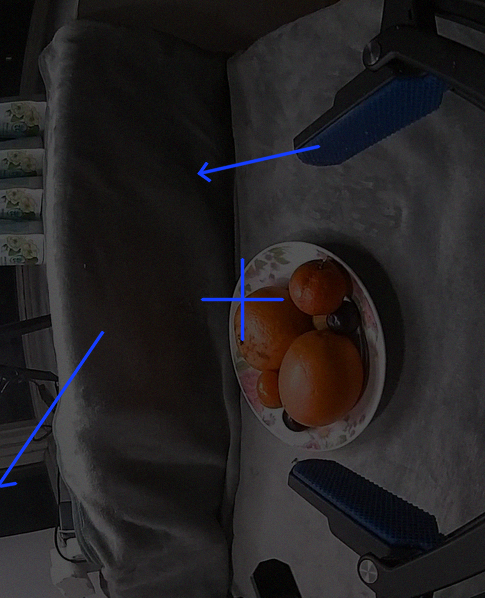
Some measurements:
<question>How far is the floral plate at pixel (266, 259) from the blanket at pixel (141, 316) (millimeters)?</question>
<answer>136</answer>
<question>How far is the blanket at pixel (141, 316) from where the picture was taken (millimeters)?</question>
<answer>343</answer>
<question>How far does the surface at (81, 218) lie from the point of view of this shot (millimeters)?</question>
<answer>296</answer>
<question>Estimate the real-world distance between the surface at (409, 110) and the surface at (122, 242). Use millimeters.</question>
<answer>292</answer>
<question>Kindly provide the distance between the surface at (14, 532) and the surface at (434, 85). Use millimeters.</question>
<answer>1033</answer>
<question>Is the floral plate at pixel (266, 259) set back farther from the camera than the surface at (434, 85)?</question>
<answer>Yes</answer>
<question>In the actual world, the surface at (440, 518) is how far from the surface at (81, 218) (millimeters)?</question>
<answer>402</answer>
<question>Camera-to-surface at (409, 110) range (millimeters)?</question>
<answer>79</answer>
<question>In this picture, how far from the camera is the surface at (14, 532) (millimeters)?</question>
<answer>606</answer>
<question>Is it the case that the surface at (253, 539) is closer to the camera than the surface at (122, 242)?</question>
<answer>No</answer>
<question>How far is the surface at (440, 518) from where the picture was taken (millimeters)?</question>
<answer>207</answer>
